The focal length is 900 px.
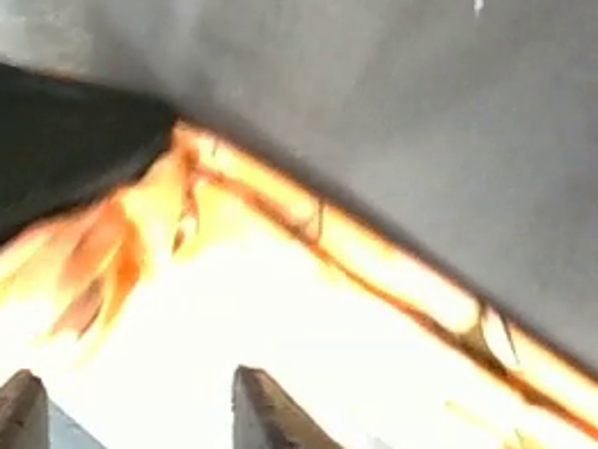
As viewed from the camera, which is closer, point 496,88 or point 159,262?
point 496,88

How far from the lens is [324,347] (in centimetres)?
19.2

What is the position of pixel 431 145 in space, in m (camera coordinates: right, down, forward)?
(0.019, -0.011, 0.136)

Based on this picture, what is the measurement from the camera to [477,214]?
0.456 feet

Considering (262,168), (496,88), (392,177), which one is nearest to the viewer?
(496,88)

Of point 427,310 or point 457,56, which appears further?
point 427,310

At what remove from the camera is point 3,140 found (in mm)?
157

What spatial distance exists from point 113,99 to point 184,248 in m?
0.034

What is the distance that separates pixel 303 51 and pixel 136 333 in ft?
0.475

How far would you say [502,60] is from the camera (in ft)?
0.386

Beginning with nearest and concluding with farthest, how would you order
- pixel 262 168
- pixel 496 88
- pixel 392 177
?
pixel 496 88, pixel 392 177, pixel 262 168

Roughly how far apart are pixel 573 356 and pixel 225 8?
0.077 metres

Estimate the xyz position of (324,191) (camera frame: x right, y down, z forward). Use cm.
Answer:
(0.4, -0.6, 15.9)

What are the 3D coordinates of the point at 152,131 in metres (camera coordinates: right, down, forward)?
(-0.027, -0.017, 0.165)

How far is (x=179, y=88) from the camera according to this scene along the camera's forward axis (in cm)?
16.6

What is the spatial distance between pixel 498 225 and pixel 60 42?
3.84 inches

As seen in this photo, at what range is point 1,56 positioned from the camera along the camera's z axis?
202mm

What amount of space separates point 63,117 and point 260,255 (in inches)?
1.83

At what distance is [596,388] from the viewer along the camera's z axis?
0.482ft

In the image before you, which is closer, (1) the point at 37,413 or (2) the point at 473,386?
(1) the point at 37,413

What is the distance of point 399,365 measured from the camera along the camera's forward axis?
176mm

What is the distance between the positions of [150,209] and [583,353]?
0.260 feet

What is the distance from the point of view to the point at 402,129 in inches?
5.41
